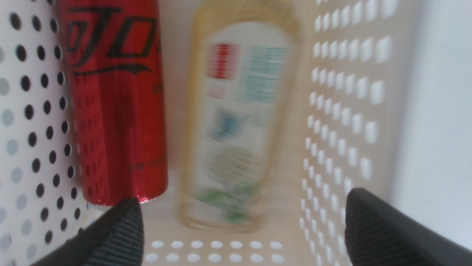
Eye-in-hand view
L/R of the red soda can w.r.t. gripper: left
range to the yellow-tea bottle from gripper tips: 10.2 cm
